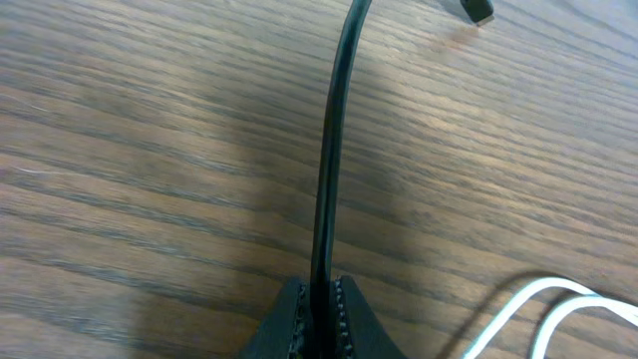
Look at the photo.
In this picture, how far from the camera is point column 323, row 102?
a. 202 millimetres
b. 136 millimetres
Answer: b.
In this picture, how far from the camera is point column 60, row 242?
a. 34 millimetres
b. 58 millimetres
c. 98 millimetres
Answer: c.
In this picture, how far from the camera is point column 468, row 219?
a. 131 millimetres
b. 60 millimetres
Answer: a.
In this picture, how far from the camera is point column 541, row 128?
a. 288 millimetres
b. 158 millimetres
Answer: b.
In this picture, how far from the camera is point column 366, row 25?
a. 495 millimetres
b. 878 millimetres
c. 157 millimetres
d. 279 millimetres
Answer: c.
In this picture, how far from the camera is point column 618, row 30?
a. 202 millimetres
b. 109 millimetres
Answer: a.
